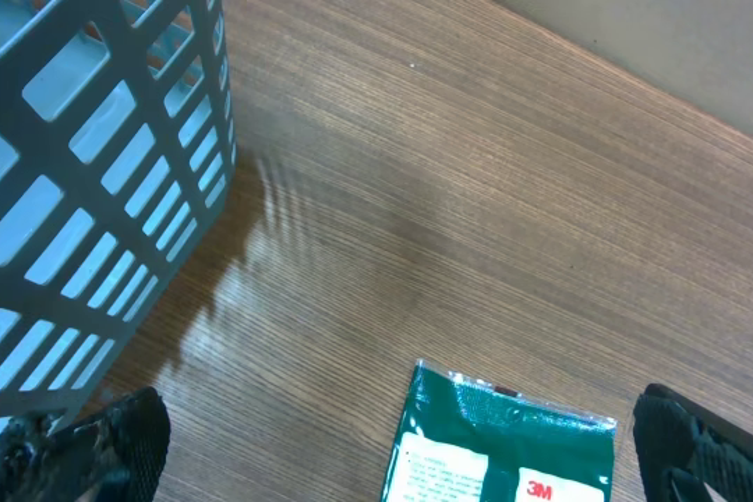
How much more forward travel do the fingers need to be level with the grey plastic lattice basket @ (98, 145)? 8.1 centimeters.
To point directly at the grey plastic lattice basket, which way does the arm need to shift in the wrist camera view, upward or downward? Up.
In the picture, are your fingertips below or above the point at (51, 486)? Above.
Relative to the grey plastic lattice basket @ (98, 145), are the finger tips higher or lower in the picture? Lower.
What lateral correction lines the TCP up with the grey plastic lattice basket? 10.3 centimeters left.
